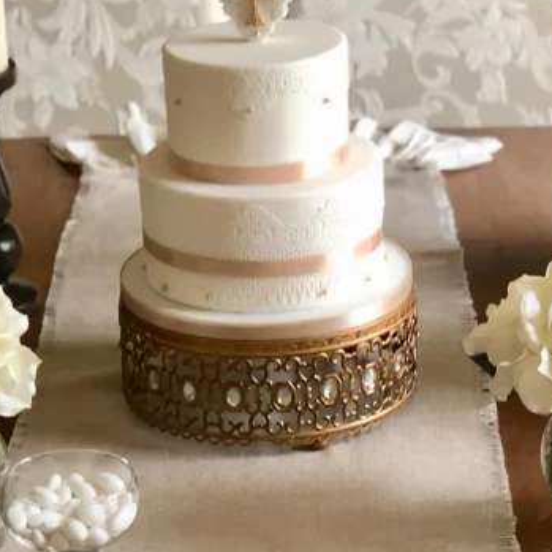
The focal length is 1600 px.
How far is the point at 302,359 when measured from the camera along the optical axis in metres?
1.21

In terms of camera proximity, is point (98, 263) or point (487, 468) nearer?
point (487, 468)

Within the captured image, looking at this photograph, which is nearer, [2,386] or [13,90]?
[2,386]

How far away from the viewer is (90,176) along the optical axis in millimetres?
1793

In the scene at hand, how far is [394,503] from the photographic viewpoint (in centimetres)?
116

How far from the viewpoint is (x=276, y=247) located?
1.20 meters

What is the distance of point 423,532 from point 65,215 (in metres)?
0.72

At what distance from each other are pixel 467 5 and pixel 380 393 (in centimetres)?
98

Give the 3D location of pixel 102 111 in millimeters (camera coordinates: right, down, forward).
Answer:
(-228, -215, 2121)

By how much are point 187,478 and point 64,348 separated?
0.86ft

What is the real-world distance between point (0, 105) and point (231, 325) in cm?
100

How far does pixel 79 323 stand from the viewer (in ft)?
4.80

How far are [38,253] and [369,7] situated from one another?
70 cm

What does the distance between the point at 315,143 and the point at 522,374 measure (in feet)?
0.87

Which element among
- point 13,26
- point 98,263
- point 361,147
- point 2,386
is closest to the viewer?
point 2,386

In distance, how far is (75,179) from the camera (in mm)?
1803

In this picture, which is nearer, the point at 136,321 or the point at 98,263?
the point at 136,321

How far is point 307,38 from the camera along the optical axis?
4.07 ft

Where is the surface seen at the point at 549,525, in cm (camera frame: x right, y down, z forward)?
(19, 18, 112)

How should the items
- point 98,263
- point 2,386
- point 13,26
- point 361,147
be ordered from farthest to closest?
1. point 13,26
2. point 98,263
3. point 361,147
4. point 2,386

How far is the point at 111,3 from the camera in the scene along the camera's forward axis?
2.12m

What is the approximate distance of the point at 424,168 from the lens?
1.80 m

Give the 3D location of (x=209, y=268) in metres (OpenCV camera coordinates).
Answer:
(-0.05, -0.01, 1.21)
